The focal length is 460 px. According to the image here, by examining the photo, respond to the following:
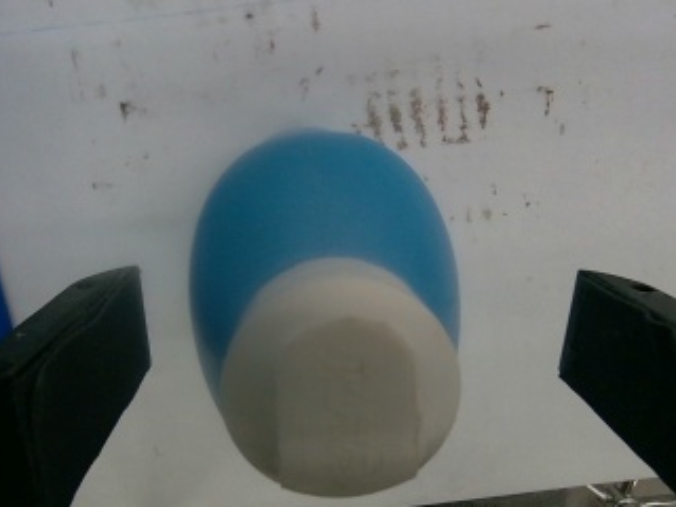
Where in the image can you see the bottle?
(328, 307)

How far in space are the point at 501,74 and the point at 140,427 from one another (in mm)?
280

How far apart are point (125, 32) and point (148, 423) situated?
214 millimetres

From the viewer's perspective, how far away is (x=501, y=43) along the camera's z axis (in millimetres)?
234

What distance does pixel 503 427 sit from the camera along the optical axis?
0.945 feet

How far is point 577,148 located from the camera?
0.25 meters

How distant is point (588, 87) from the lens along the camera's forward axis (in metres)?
0.24

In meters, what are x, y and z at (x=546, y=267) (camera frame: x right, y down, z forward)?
(0.116, 0.008, 0.265)

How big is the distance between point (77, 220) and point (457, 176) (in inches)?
7.97

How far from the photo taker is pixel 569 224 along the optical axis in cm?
26.0

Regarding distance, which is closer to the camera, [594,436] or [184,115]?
[184,115]

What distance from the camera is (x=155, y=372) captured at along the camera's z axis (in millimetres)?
257

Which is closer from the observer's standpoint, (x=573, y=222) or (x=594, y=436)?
(x=573, y=222)

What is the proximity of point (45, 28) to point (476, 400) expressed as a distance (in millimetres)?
306

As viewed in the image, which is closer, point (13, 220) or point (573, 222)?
point (13, 220)

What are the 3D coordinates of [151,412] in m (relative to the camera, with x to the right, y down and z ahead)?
(-0.111, 0.094, 0.263)

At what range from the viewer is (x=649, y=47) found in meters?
0.24

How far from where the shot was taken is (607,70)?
0.24 m
